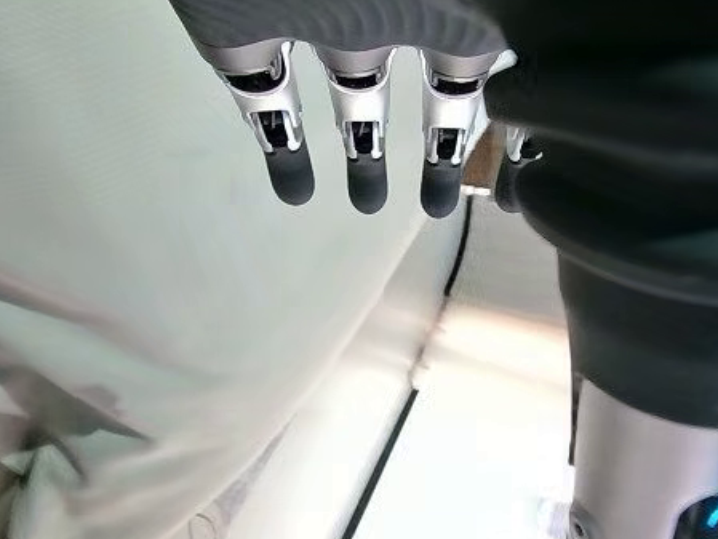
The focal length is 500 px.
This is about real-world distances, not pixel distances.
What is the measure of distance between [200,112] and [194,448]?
289 mm

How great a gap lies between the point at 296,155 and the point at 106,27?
0.488 feet

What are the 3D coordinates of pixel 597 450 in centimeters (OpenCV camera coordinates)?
(3.4, 2.5, 6.6)

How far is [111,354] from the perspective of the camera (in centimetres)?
34.8

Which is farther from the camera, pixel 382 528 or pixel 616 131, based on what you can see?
pixel 382 528

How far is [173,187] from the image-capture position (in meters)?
0.30

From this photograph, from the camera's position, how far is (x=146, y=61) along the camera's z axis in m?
0.26

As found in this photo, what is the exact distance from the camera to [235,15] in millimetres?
84

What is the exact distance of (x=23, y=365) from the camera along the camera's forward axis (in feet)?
1.19

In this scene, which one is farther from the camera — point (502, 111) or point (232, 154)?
point (232, 154)

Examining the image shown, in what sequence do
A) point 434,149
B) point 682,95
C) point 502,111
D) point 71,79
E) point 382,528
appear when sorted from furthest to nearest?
point 382,528 > point 71,79 > point 434,149 > point 502,111 > point 682,95

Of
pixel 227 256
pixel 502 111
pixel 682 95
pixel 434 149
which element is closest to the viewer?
pixel 682 95

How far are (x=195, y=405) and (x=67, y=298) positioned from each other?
135mm

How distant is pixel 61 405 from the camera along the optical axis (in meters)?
0.40

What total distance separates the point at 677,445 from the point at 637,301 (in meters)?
0.02

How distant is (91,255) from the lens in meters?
0.29

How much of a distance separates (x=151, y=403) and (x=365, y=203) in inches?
11.39

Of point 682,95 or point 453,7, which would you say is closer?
point 682,95

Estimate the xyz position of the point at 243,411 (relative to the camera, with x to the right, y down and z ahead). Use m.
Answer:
(-0.101, 0.126, 0.440)

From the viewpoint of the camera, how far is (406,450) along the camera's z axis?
2280mm

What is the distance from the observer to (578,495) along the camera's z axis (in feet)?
0.24

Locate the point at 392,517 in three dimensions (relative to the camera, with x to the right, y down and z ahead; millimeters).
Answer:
(147, 1083, 2088)

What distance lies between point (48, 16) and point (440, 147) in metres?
0.18
